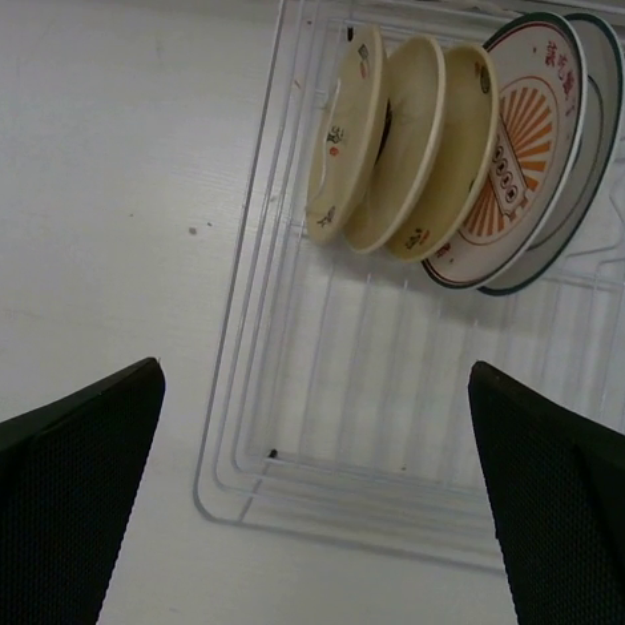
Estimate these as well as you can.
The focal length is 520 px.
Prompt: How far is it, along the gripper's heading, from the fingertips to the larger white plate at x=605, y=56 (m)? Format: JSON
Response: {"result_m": 0.202}

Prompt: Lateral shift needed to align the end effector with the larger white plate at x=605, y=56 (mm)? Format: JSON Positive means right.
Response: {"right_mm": 149}

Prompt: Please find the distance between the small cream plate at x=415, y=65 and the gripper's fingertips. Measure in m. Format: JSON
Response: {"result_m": 0.280}

